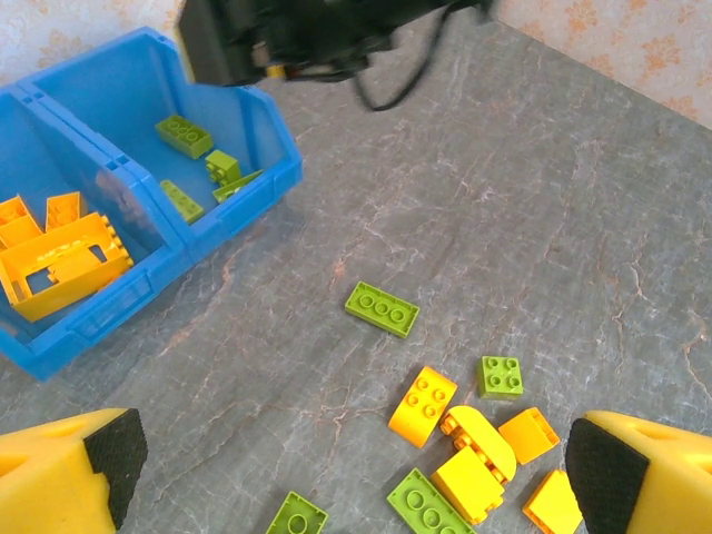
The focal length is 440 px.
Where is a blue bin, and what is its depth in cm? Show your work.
Location: (115, 91)
Edge pixels: (100, 48), (264, 211)
Apparent size = √((264 - 100)² + (211 - 48)²) = 231 px
Physical size ≈ 25.1 cm
Distance from the camera = focal length × physical size / apparent size = 440 × 25.1 / 231 = 47.8 cm
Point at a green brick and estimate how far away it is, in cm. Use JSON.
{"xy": [418, 503], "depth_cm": 32.1}
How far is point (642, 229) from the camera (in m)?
0.49
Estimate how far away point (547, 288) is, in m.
0.45
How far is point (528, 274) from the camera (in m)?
0.45
